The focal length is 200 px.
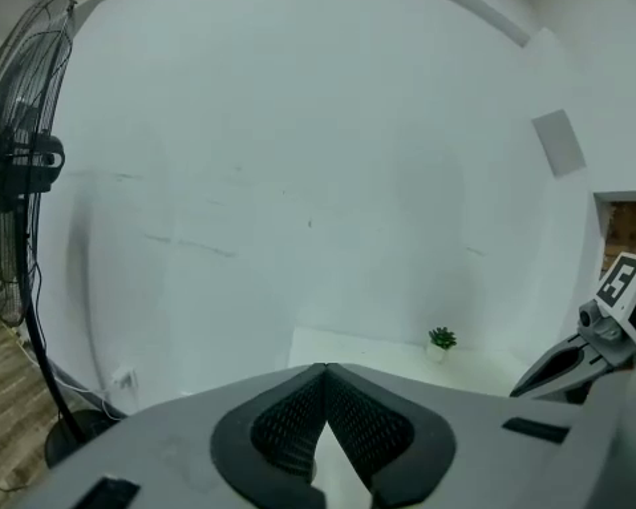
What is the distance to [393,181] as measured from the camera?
1.482 feet

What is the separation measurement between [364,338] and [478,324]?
1.237 feet

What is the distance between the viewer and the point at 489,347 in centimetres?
50.6

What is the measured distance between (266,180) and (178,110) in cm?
32.5

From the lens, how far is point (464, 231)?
0.470 meters

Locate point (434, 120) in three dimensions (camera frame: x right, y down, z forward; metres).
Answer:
(0.307, -0.362, 0.438)

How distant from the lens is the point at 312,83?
1.369 feet

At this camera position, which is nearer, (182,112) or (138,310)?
(182,112)

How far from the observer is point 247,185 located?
1.438 feet

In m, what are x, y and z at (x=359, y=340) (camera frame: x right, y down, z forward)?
(0.102, 0.213, 0.462)

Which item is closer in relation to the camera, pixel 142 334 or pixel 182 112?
pixel 182 112

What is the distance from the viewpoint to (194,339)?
0.462 meters

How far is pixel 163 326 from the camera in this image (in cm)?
45.6

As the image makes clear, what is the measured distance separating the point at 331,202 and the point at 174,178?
1.290ft

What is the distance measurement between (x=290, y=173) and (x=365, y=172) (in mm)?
175

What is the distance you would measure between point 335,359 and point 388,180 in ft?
1.373

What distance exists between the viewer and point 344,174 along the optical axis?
1.464ft

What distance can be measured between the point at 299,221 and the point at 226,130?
287 mm

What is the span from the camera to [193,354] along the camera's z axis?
46.5cm

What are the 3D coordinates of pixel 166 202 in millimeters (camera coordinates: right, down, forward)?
(-378, -135, 430)
